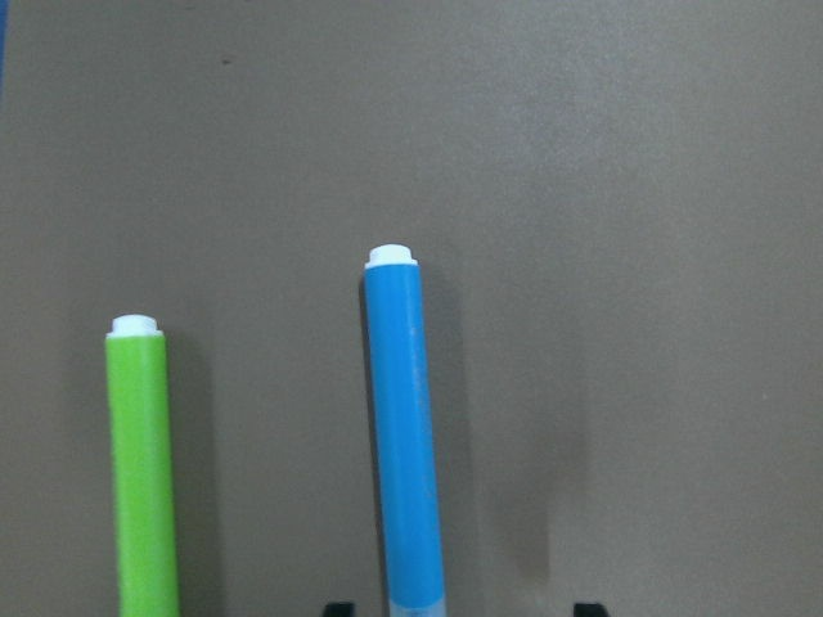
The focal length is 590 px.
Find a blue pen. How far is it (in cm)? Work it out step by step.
Location: (392, 273)
Edge pixels: (377, 433), (431, 429)
Size in pixels = √((431 - 377)² + (433 - 429)²) = 54 px
True size ≈ 1.4 cm
Depth = focal length · true size / size in pixels = 590 · 1.4 / 54 = 15.3 cm
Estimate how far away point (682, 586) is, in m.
0.166
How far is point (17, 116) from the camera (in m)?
0.175
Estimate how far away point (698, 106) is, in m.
0.175
